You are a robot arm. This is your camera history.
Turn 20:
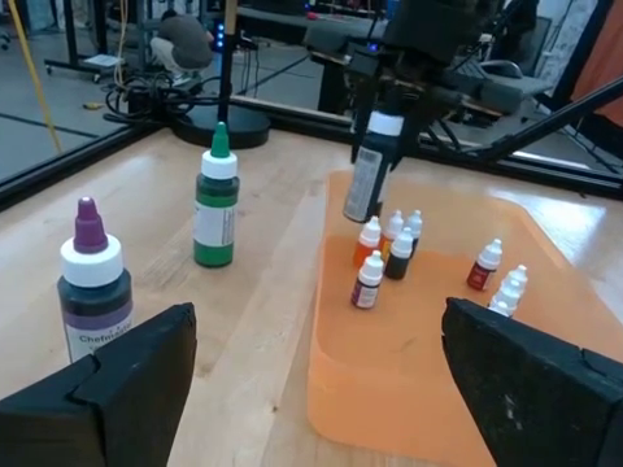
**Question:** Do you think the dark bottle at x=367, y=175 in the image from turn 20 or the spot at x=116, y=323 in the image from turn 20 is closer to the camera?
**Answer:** The spot at x=116, y=323 in the image from turn 20.

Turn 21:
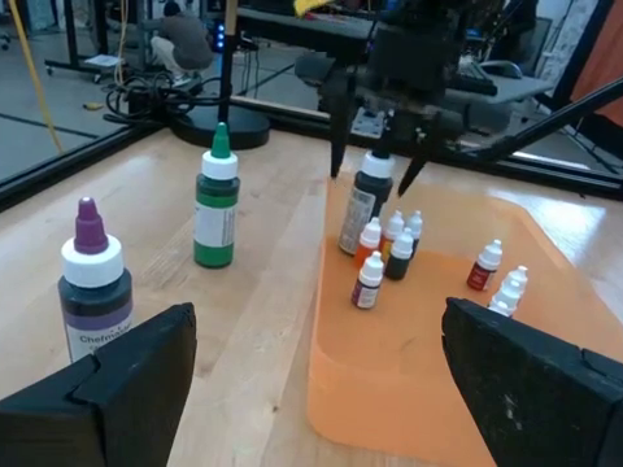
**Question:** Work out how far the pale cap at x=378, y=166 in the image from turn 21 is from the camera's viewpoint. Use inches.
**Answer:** 14.4 inches.

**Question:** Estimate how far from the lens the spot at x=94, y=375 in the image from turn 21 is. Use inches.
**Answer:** 2.5 inches.

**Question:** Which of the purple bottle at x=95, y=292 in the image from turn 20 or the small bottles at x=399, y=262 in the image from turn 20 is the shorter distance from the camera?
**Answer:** The purple bottle.

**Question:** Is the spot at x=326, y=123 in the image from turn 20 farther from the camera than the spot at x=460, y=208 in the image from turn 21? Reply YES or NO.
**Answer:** YES.

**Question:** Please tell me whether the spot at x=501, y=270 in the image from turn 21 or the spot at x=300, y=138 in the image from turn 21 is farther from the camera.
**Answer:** The spot at x=300, y=138 in the image from turn 21.

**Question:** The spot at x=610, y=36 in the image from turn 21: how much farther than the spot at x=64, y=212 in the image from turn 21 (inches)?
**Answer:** 134.6 inches.

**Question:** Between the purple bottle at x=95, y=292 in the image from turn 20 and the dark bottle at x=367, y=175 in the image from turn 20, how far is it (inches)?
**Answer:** 9.6 inches.

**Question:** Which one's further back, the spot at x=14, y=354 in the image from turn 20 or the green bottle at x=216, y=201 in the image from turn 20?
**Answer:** The green bottle at x=216, y=201 in the image from turn 20.

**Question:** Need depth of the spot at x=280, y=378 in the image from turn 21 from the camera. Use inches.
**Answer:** 10.6 inches.

